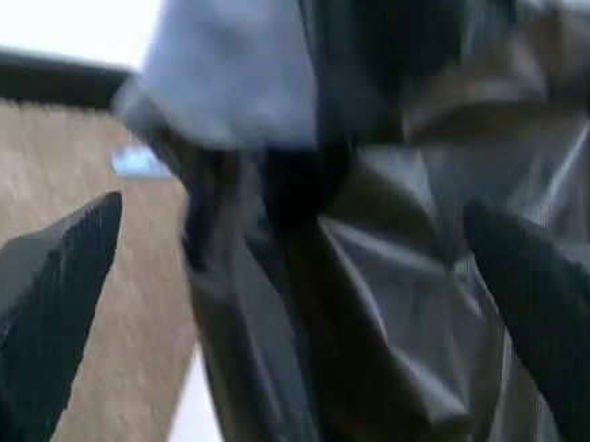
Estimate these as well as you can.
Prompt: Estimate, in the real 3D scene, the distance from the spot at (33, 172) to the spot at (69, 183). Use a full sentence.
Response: As the crow flies, the spot at (33, 172) to the spot at (69, 183) is 1.4 inches.

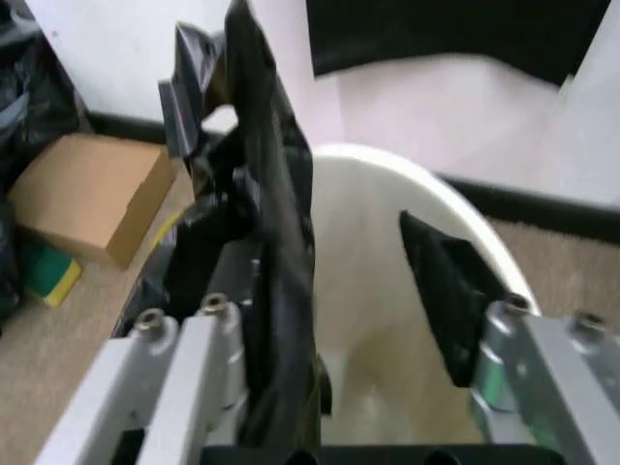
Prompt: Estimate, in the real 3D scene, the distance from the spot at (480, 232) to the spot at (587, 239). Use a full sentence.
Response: As the crow flies, the spot at (480, 232) to the spot at (587, 239) is 16.5 inches.

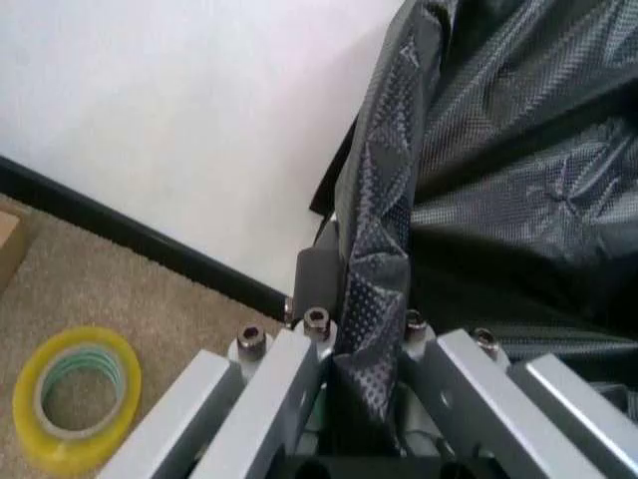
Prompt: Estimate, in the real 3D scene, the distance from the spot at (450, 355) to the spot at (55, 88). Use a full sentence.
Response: As the crow flies, the spot at (450, 355) to the spot at (55, 88) is 19.5 inches.

